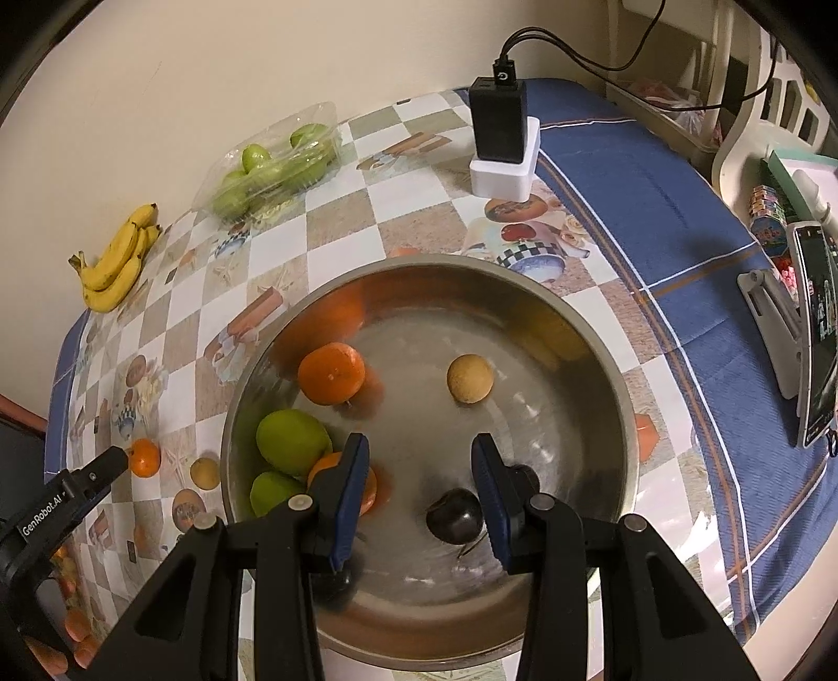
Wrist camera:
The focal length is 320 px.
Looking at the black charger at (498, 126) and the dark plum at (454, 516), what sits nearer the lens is the dark plum.
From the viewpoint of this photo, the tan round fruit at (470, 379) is 17 centimetres away.
